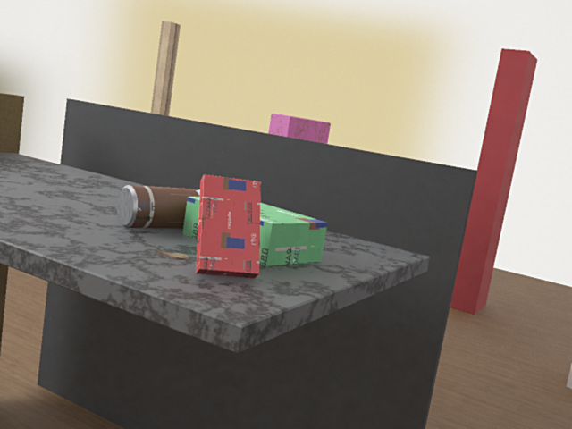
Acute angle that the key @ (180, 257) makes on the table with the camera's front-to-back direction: 81°
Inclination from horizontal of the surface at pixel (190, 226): 90°
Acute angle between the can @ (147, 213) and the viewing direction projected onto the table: 50°
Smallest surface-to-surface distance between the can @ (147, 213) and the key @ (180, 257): 13 cm
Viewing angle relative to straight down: 81°
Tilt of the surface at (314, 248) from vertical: 0°
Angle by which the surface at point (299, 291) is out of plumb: 90°
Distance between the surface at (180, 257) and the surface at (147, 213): 16 cm
